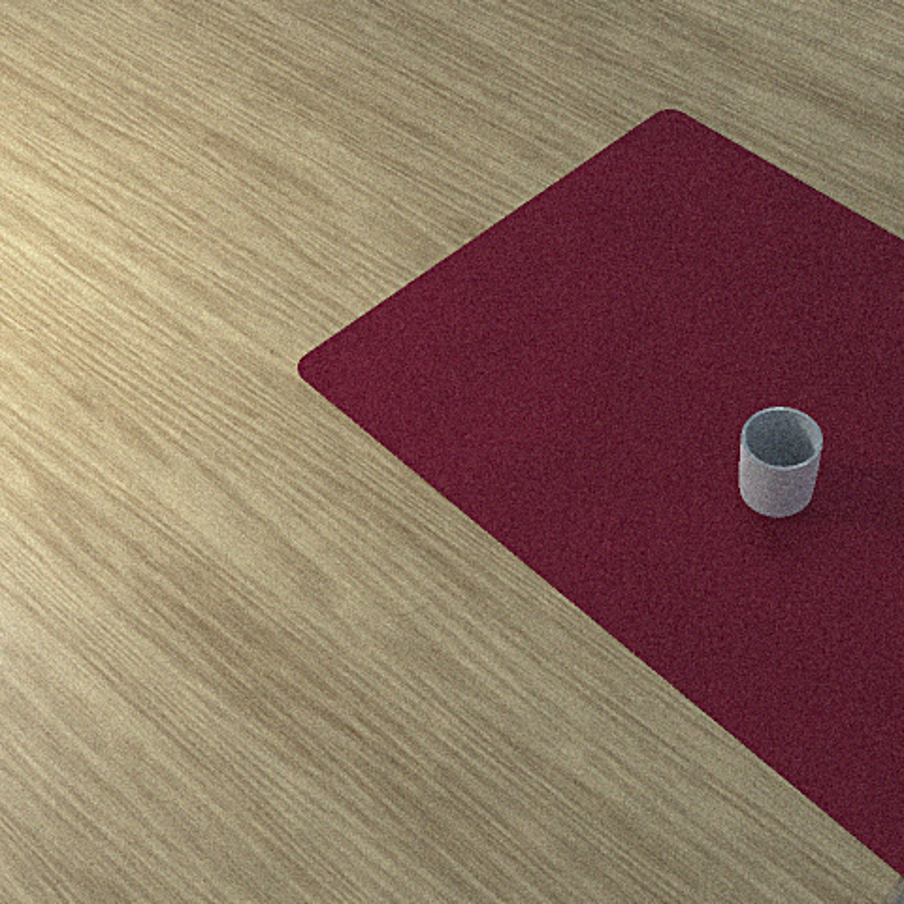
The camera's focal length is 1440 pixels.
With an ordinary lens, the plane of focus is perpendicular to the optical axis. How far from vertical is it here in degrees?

51 deg

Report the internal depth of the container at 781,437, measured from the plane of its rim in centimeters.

4.2 centimeters

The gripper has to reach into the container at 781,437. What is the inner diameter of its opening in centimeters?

3.9 centimeters

